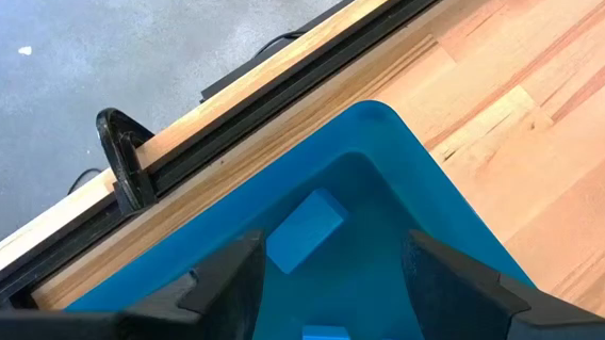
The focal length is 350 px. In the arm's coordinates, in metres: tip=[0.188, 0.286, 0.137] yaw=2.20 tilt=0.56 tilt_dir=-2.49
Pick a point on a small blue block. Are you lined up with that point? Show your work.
Small blue block: pixel (316, 219)
Going straight down, the gripper lands at: (325, 254)
Offset right in the picture: about -0.006 m
Offset up in the picture: about 0.024 m
Picture right, in the arm's axes = (cos(yaw), sin(yaw)) = (cos(2.20), sin(2.20)) = (-0.589, 0.808)
Picture up, in the arm's axes = (-sin(yaw), cos(yaw)) = (-0.808, -0.589)
Move = offset right * picture right + offset up * picture up = -0.006 * (-0.589, 0.808) + 0.024 * (-0.808, -0.589) = (-0.016, -0.019) m
New position = tip + move = (0.188, 0.286) + (-0.016, -0.019) = (0.172, 0.267) m
Length of the move = sqrt((-0.016)^2 + (-0.019)^2) = 0.025 m
Lined up (within 0.02 m)? 0.025 >= 0.02, so no
